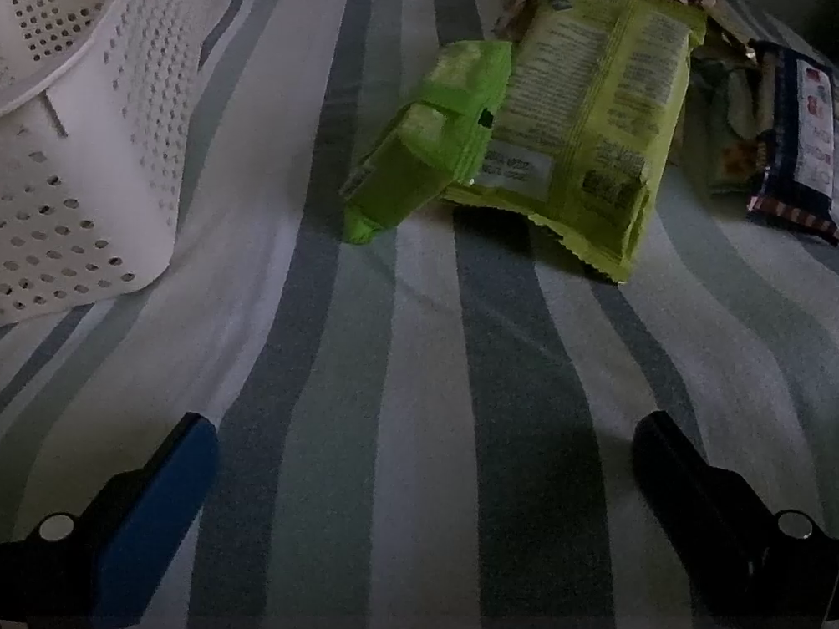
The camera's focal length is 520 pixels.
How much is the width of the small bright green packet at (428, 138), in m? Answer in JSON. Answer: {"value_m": 0.033}
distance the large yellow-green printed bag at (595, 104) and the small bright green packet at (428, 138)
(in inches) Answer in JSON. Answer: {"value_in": 2.7}
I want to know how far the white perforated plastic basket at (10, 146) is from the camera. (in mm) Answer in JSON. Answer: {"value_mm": 106}
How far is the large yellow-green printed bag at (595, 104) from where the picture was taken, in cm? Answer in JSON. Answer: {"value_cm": 17.8}
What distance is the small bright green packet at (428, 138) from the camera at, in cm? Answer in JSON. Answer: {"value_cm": 16.4}
